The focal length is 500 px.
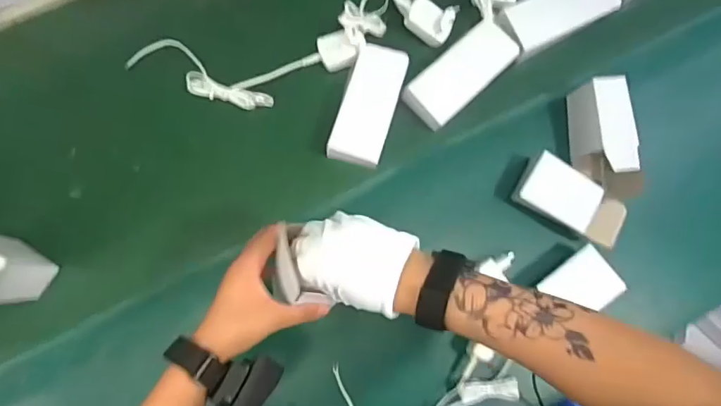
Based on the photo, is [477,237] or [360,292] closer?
[360,292]

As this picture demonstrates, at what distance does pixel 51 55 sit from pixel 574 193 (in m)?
0.688

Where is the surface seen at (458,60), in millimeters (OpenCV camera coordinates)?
(121, -176, 625)

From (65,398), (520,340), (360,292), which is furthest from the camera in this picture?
(65,398)

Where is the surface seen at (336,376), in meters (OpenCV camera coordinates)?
(-0.028, 0.209, 0.608)

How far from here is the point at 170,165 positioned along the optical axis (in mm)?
654

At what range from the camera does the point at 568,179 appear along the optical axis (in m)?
0.617

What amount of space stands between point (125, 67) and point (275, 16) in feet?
0.815

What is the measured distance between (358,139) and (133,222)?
0.309 metres

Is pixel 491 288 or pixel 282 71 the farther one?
pixel 282 71

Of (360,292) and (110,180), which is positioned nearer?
(360,292)

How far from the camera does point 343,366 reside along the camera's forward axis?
609 millimetres

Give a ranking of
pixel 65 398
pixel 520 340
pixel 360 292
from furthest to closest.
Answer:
pixel 65 398
pixel 360 292
pixel 520 340

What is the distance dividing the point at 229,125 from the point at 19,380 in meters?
0.381

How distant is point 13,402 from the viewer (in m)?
0.574

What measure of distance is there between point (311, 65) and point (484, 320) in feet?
1.409

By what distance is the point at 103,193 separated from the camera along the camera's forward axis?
644mm

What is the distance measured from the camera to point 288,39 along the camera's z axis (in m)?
0.810

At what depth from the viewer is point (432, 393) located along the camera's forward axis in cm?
60.7

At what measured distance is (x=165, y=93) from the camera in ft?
2.149

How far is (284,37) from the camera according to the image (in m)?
0.807

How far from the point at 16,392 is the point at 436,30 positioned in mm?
664

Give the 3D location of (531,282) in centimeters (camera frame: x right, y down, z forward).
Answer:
(20.0, 9.2, 58.8)
